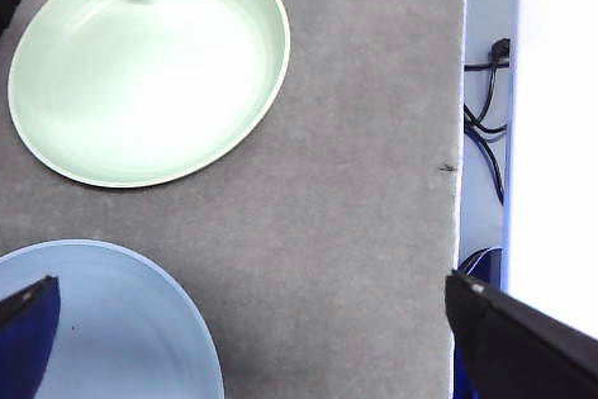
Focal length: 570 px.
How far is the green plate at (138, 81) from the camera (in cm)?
39.7
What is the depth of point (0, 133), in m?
0.426
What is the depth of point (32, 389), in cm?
11.6
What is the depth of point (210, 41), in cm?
42.4
